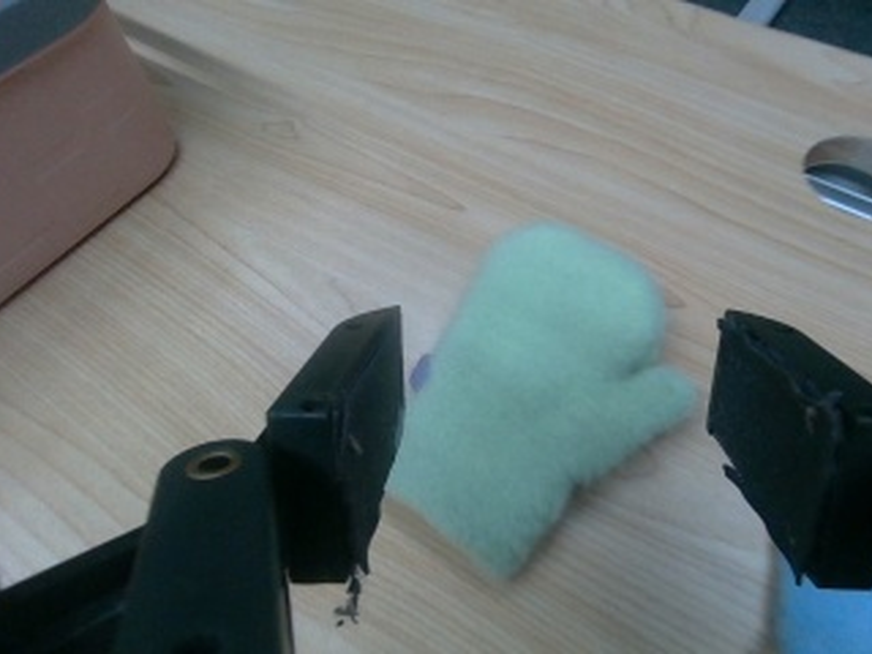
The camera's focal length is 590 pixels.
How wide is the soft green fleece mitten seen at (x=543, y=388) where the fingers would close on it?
72 mm.

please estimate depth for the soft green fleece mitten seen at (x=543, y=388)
187 mm.

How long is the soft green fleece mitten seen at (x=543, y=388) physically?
107 mm.

